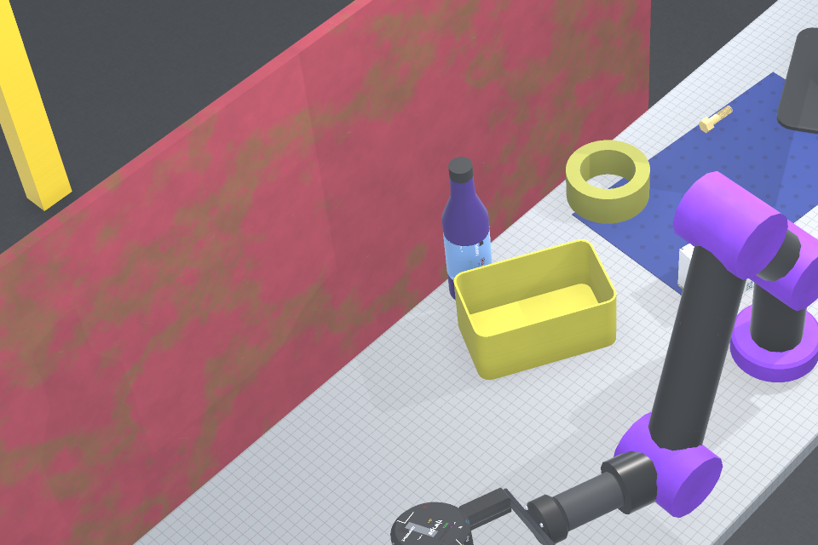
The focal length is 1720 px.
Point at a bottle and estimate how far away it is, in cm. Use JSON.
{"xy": [464, 223], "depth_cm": 217.8}
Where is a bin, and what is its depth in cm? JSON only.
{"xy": [534, 301], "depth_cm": 227.8}
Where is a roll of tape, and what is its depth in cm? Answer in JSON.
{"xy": [607, 163], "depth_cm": 240.9}
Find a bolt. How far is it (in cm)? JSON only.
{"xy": [714, 119], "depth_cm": 245.9}
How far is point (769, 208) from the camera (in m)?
1.884
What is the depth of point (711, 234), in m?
1.889
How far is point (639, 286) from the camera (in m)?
2.283
